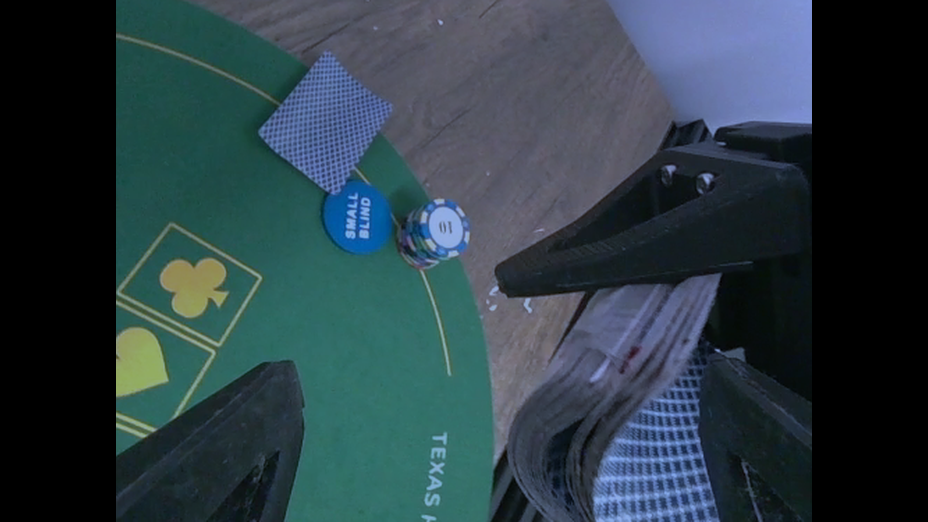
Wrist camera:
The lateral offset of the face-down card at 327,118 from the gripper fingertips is 11.3 cm to the left.
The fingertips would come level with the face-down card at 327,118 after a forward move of 27.4 cm.
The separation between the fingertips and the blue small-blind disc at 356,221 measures 27.5 cm.
